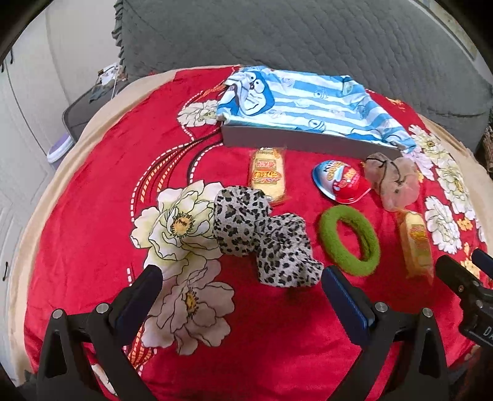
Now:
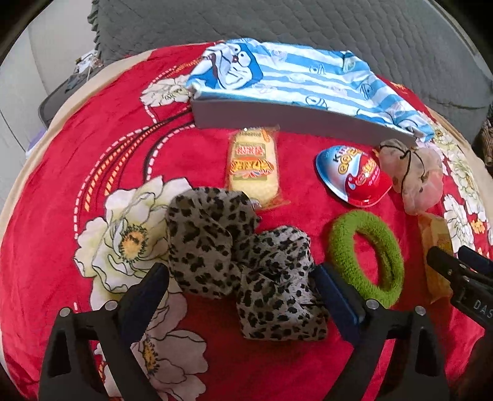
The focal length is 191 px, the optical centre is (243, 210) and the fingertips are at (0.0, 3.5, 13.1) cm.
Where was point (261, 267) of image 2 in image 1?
[272, 237]
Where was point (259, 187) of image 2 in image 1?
[271, 188]
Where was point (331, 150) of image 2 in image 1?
[323, 163]
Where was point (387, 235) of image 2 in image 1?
[364, 223]
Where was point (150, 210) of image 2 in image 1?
[195, 203]
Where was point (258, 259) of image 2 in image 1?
[271, 233]
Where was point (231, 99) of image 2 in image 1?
[251, 126]
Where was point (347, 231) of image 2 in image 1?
[332, 219]
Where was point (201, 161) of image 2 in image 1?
[230, 170]
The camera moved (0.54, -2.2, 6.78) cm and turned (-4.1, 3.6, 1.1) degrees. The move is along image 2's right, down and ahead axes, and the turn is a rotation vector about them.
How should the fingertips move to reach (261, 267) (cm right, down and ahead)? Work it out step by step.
Same point in image 1: (272, 237)
Lens distortion: small
Without the rotation = (272, 237) rotated by (4.1, -3.6, -1.1) degrees = (260, 223)
Parallax in y = 223 − 267 = -44 px
Pixels from centre = 223 − 210 = 13 px
Depth = (focal length × move down − pixels from centre × move ahead) ÷ parallax = (191 × (-2.2) − 13 × 6.78) ÷ (-44) = (-420.2 − 88.14) ÷ (-44) = -508.34 ÷ (-44) = 11.6 cm
Right of the camera ≈ 1.1 cm
Down from the camera ≈ 3.6 cm
Offset = (right, down, depth) − fingertips = (1.1, 3.6, 11.6) − (0.0, 3.5, 13.1) = (1.1, 0.1, -1.5) cm
Is that point where the fingertips would close? yes
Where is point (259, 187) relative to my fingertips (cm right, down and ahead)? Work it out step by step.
Same point in image 1: (271, 188)
Lens distortion: small
Without the rotation = (271, 188) rotated by (4.1, -3.6, -1.1) degrees = (259, 174)
Parallax in y = 174 − 187 = -13 px
Pixels from centre = 174 − 210 = -36 px
Depth = (focal length × move down − pixels from centre × move ahead) ÷ parallax = (191 × (-2.2) − (-36) × 6.78) ÷ (-13) = (-420.2 − (-244.08)) ÷ (-13) = -176.12 ÷ (-13) = 13.5 cm
Right of the camera = (x − centre x) × depth ÷ focal length = (259 − 243) × 13.5 ÷ 191 = 1.1 cm
Down from the camera = (y − centre y) × depth ÷ focal length = (187 − 210) × 13.5 ÷ 191 = -1.6 cm
Offset = (right, down, depth) − fingertips = (1.1, -1.6, 13.5) − (0.0, 3.5, 13.1) = (1.1, -5.1, 0.4) cm
Is that point where the fingertips would close? no
